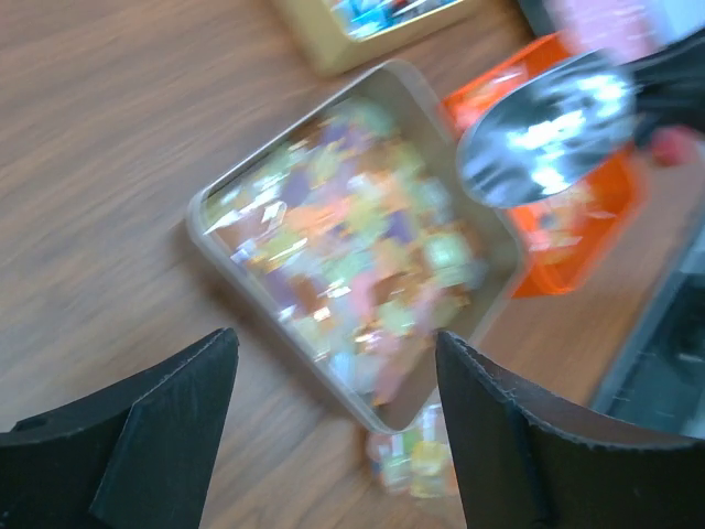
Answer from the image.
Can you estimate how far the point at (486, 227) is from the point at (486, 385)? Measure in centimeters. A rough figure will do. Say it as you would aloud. Twenty-seven centimetres.
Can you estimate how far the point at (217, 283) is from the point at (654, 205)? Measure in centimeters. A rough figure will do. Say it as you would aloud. Fifty-five centimetres.
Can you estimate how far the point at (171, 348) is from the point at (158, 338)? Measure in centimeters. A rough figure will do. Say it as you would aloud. One centimetre.
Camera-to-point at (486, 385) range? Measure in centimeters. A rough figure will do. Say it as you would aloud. Nine centimetres.
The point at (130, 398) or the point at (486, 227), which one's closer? The point at (130, 398).
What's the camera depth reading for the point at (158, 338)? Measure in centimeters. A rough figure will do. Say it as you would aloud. Twenty-five centimetres.
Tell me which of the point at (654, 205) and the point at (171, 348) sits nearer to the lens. The point at (171, 348).
